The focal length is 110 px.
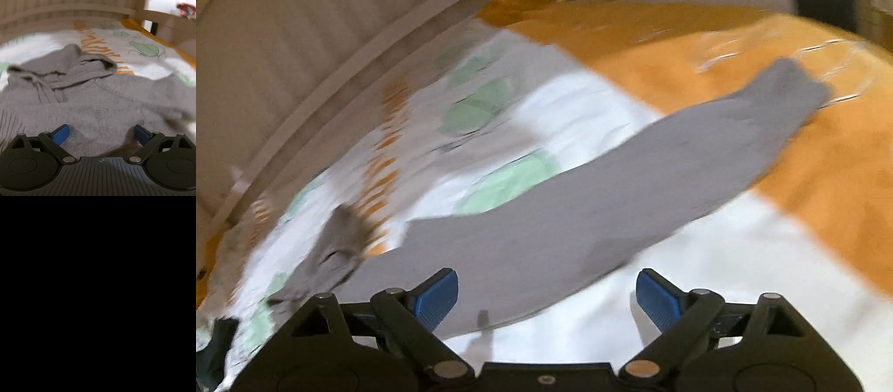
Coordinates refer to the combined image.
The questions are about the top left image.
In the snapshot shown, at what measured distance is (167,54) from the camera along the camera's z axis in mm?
398

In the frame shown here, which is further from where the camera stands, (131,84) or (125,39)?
(125,39)

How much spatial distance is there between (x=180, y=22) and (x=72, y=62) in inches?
29.90

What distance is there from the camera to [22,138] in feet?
0.244

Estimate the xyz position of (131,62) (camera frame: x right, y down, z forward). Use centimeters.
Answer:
(9.5, -10.0, 29.8)

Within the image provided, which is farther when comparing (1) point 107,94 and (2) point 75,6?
(2) point 75,6

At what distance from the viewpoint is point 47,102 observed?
166 mm

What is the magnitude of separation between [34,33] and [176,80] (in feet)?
2.638

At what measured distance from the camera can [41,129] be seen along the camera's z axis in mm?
132

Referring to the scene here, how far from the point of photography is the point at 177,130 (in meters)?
0.133

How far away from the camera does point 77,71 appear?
0.690ft

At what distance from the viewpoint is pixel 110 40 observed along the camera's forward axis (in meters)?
0.453

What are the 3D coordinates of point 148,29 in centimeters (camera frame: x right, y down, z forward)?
(44.4, -62.0, 78.6)

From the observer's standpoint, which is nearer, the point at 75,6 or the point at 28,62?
the point at 28,62

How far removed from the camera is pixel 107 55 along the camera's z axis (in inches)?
12.98

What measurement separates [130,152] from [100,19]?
3.526 ft

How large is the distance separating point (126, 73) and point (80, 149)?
189mm
